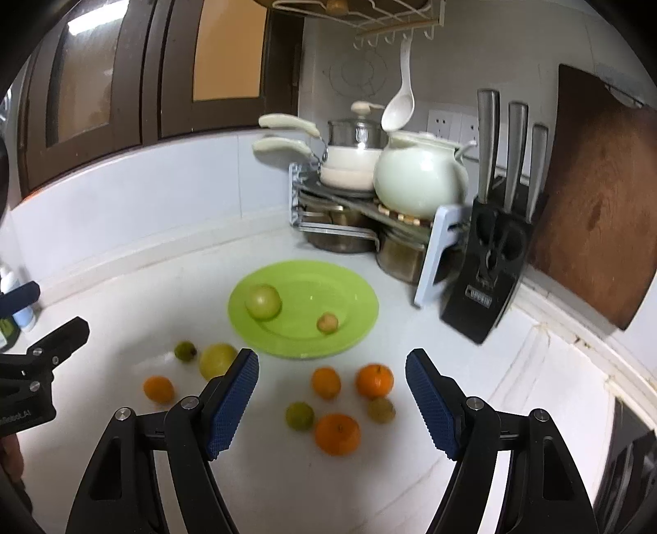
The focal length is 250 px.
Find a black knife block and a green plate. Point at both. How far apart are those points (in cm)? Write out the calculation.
Black knife block: at (500, 236), depth: about 24.7 cm
Green plate: at (311, 290), depth: about 41.7 cm
Difference across the image: about 24.1 cm
Depth difference = 41.7 - 24.7 = 17.0 cm
Straight-line distance = sqrt(difference across the image^2 + depth difference^2) = sqrt(24.1^2 + 17.0^2) = 29.5 cm
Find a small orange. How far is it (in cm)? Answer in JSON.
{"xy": [336, 431], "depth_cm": 19.6}
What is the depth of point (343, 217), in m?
0.485
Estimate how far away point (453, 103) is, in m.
0.385
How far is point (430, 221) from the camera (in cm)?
36.1
